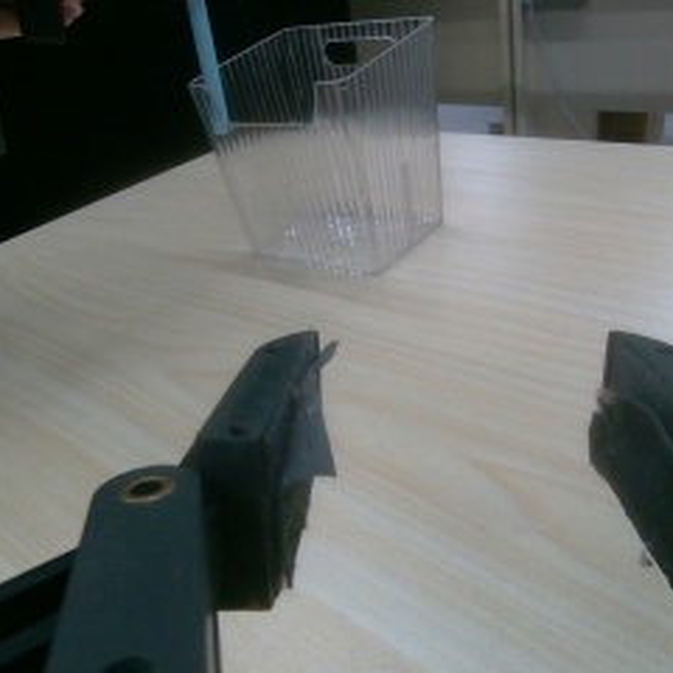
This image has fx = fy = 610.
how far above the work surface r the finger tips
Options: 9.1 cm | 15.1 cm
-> 9.1 cm
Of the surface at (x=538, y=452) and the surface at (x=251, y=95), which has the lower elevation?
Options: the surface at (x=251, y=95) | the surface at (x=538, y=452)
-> the surface at (x=538, y=452)
